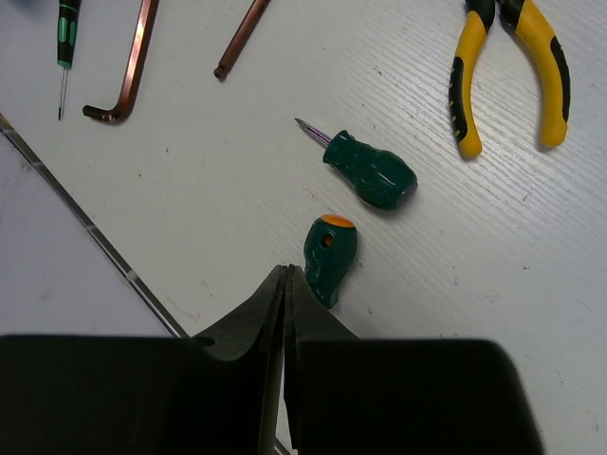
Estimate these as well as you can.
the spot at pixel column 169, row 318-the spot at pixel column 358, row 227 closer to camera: The spot at pixel column 358, row 227
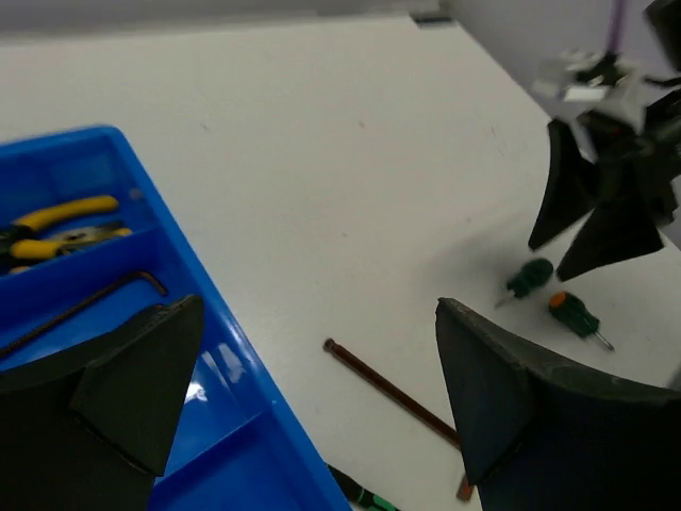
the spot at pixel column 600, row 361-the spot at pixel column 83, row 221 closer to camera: The spot at pixel column 83, row 221
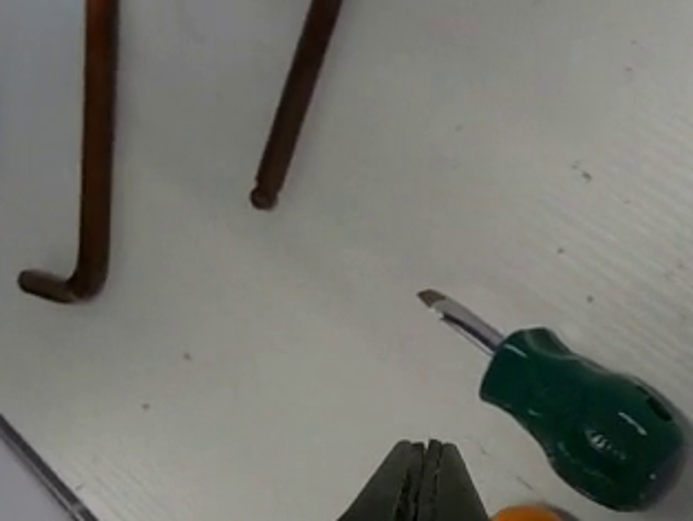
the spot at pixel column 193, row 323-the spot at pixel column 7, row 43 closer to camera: The spot at pixel column 193, row 323
